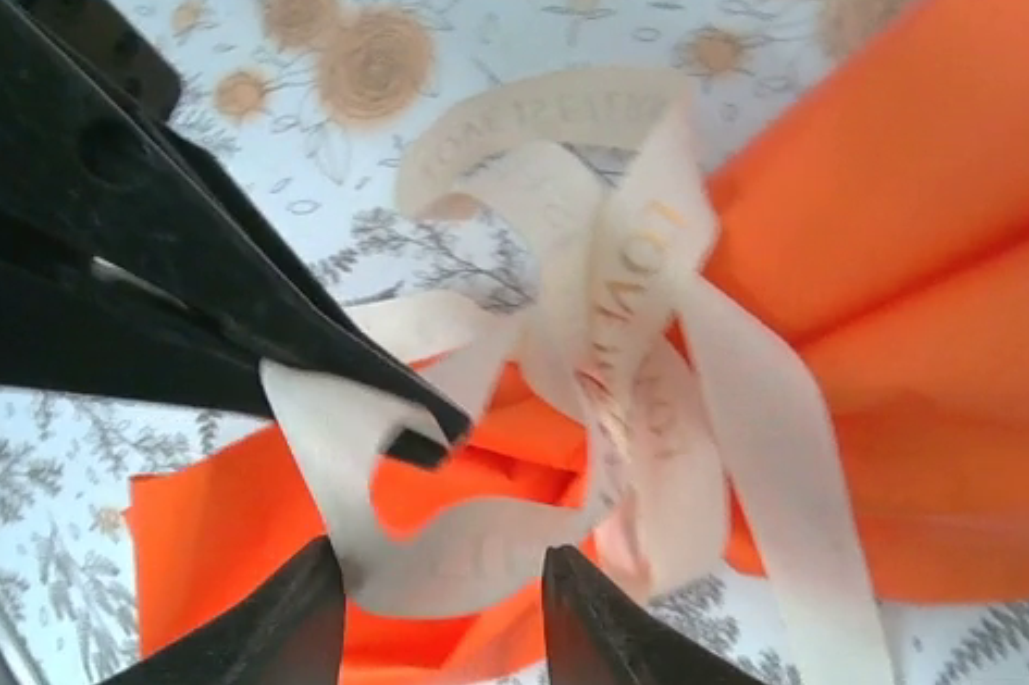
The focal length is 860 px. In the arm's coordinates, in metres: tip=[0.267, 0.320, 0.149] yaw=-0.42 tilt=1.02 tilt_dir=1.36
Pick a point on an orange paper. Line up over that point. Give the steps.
Orange paper: at (934, 225)
Spot straight below the gripper: (442, 561)
Gap right in the image ≈ 0.090 m
Gap up in the image ≈ 0.069 m
Image right, in the arm's axes = (cos(yaw), sin(yaw)) = (cos(-0.42), sin(-0.42)) = (0.913, -0.408)
Image up, in the arm's axes = (-sin(yaw), cos(yaw)) = (0.408, 0.913)
Move = gap right · image right + gap up · image up = 0.090 · (0.913, -0.408) + 0.069 · (0.408, 0.913) = (0.110, 0.026) m
Goal = tip + move = (0.267, 0.320) + (0.110, 0.026) = (0.377, 0.346) m
Length of the move = √(0.110² + 0.026²) = 0.113 m
Already lined up (within 0.02 m)? 0.113 ≥ 0.02, so no
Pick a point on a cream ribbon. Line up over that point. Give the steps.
Cream ribbon: at (725, 420)
Spot straight below the gripper: (442, 561)
Gap right in the image ≈ 0.047 m
Gap up in the image ≈ 0.032 m
Image right, in the arm's axes = (cos(yaw), sin(yaw)) = (cos(-0.42), sin(-0.42)) = (0.913, -0.408)
Image up, in the arm's axes = (-sin(yaw), cos(yaw)) = (0.408, 0.913)
Move = gap right · image right + gap up · image up = 0.047 · (0.913, -0.408) + 0.032 · (0.408, 0.913) = (0.056, 0.010) m
Goal = tip + move = (0.267, 0.320) + (0.056, 0.010) = (0.323, 0.330) m
Length of the move = √(0.056² + 0.010²) = 0.057 m
Already lined up (within 0.02 m)? 0.057 ≥ 0.02, so no
